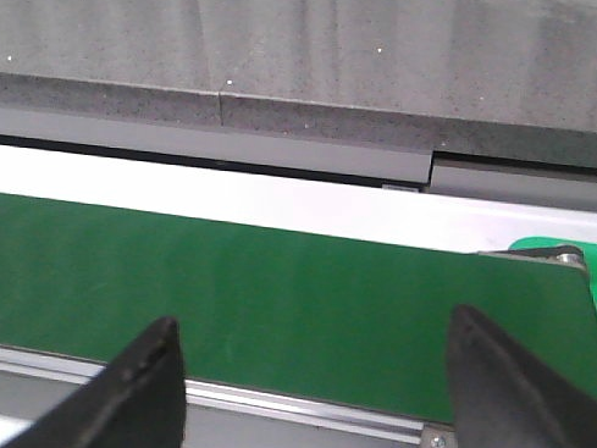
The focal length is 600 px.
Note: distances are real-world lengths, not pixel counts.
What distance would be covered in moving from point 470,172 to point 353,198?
4.84 inches

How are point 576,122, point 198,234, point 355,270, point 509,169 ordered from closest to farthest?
1. point 355,270
2. point 198,234
3. point 576,122
4. point 509,169

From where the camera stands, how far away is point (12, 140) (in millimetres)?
699

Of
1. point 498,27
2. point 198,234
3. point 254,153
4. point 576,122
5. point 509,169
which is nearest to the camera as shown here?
point 198,234

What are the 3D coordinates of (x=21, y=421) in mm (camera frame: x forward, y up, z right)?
(412, -130, -183)

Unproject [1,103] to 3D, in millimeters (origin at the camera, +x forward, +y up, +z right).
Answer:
(657, 131, -322)

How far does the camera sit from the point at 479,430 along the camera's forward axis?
3.82 inches

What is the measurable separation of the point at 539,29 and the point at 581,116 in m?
0.258

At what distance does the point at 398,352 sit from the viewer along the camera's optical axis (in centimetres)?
37.1

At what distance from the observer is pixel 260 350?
37.1 cm

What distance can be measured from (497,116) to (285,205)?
22.4 cm

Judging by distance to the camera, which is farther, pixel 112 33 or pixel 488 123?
pixel 112 33

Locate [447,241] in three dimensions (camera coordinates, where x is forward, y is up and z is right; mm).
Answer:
(566, -16, 140)

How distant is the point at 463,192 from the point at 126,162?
365 millimetres

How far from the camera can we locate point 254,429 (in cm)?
40.9

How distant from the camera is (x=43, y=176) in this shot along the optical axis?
635 mm

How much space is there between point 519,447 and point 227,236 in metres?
0.386

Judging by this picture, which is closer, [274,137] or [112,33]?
[274,137]

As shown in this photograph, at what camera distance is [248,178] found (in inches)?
25.40

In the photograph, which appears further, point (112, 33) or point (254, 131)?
point (112, 33)

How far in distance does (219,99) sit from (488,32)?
0.382m

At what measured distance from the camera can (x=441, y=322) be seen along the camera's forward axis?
390mm

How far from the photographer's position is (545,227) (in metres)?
0.585
